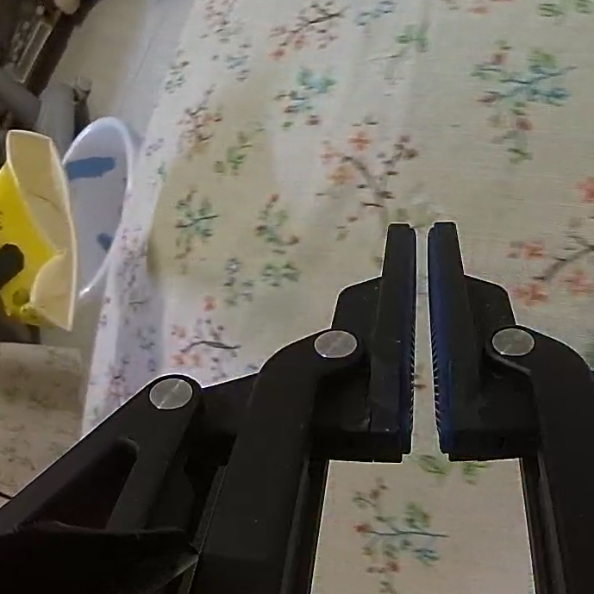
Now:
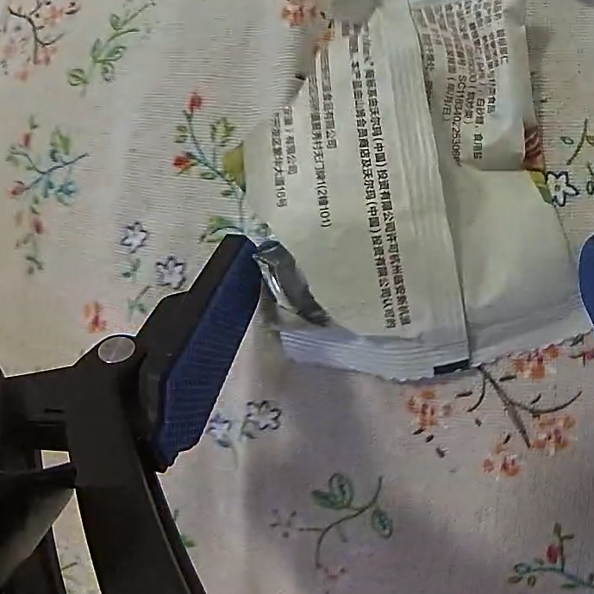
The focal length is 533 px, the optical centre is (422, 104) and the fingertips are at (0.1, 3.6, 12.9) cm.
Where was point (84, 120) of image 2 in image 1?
[565, 42]
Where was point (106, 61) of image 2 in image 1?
out of view
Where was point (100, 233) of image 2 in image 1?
out of view
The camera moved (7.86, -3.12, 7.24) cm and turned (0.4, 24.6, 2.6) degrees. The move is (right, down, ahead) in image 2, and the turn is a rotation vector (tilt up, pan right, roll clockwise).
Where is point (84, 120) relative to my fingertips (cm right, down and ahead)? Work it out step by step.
In image 1: (565, 42)
Lens distortion: too large to triangulate
Depth ≈ 15.6 cm
Right of the camera ≈ -11.6 cm
Down from the camera ≈ 0.5 cm
Offset = (right, down, depth) − fingertips = (-11.6, 0.5, 15.6) − (0.1, 3.6, 12.9) = (-11.7, -3.1, 2.7) cm
Would the fingertips close on that exact spot? no
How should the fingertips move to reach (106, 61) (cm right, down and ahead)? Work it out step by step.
In image 1: out of view, so can't triangulate
Depth ≈ 16.4 cm
Right of the camera ≈ -11.2 cm
Down from the camera ≈ -1.5 cm
Offset = (right, down, depth) − fingertips = (-11.2, -1.5, 16.4) − (0.1, 3.6, 12.9) = (-11.3, -5.1, 3.5) cm
Would the fingertips close on that exact spot? no
